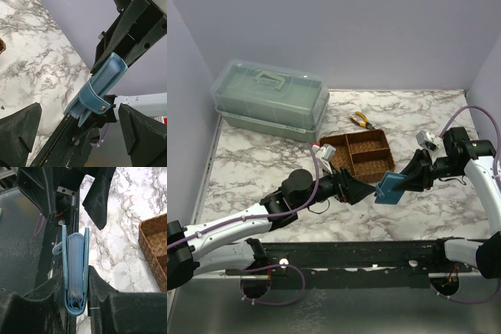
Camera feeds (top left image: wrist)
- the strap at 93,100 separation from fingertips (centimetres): 2.7
